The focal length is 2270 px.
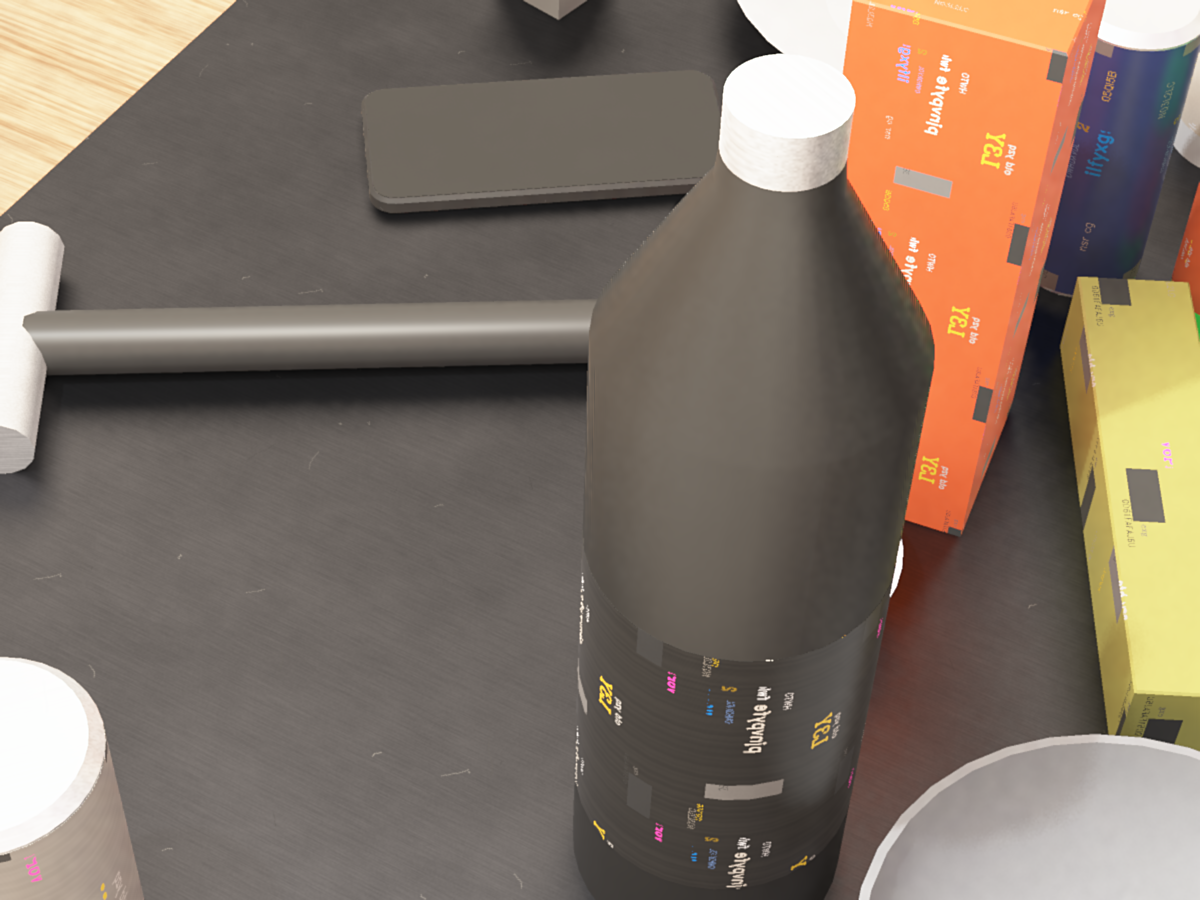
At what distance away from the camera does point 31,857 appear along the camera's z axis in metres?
0.608

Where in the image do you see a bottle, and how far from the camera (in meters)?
(742, 510), 0.559 meters

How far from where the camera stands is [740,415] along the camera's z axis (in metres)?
0.543

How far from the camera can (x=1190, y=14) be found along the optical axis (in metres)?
0.835

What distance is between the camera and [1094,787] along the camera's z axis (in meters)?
0.727

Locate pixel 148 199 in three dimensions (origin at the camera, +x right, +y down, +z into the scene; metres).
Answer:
(-0.189, -0.105, 0.951)

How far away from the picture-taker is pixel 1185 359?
33.38 inches

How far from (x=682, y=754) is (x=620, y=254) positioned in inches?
13.38

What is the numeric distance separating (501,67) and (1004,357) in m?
0.329

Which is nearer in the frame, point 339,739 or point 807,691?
point 807,691

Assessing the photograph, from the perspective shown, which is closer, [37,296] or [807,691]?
[807,691]

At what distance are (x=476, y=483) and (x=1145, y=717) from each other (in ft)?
0.848

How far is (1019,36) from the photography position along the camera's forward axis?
678 millimetres

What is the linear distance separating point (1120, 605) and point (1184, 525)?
0.142ft

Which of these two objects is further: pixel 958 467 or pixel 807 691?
pixel 958 467

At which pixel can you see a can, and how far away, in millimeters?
[1123, 140], 859 millimeters

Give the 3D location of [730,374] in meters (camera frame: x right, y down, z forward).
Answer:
(0.031, -0.018, 0.540)

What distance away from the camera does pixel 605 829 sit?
69.5cm

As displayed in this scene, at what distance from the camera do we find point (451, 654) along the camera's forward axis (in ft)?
2.612
